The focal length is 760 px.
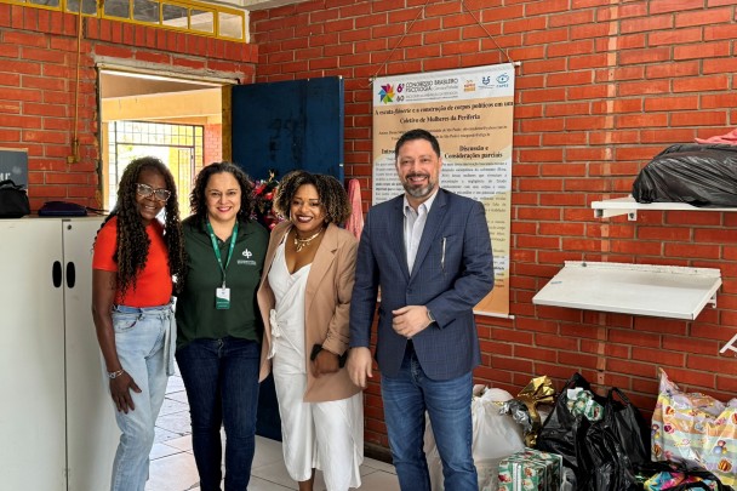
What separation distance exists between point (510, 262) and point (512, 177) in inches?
16.6

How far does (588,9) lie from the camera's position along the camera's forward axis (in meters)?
3.46

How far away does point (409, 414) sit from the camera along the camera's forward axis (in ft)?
9.77

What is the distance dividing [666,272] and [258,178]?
2513 mm

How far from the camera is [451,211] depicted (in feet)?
9.24

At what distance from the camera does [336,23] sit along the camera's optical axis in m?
4.48

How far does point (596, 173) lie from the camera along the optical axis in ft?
11.4

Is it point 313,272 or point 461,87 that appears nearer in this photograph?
point 313,272

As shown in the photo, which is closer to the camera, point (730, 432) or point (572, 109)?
point (730, 432)

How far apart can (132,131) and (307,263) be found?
1342 cm

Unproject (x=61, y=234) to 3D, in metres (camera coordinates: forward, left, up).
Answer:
(3.52, 1.42, 0.05)

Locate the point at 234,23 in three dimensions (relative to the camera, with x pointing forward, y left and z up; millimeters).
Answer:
(4938, 868, 1438)

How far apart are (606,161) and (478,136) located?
0.69 m

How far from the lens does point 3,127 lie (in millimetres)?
3818

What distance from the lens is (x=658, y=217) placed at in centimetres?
331

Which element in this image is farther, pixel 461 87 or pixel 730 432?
pixel 461 87

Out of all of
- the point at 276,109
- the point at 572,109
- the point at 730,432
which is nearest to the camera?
the point at 730,432

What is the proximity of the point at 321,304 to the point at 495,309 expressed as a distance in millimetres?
1111

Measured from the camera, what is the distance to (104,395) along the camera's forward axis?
147 inches

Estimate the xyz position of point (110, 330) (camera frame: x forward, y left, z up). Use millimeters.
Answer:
(2904, 982, -324)

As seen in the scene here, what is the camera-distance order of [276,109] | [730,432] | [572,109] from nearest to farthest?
[730,432] → [572,109] → [276,109]

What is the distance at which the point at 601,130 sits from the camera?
346cm

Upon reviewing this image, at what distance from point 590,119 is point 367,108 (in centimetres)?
137
